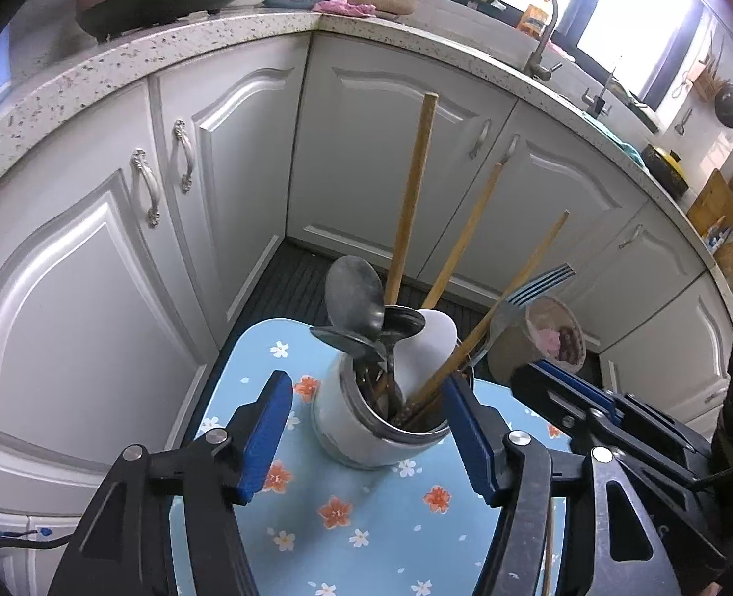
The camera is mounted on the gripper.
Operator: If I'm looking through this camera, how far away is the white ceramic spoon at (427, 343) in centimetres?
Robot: 18.4 cm
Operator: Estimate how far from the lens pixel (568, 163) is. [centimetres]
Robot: 54.3 cm
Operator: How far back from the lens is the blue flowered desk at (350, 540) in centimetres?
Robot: 20.4 cm
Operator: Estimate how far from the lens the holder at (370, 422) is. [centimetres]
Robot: 15.8 cm
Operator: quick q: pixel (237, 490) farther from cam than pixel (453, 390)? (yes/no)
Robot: no
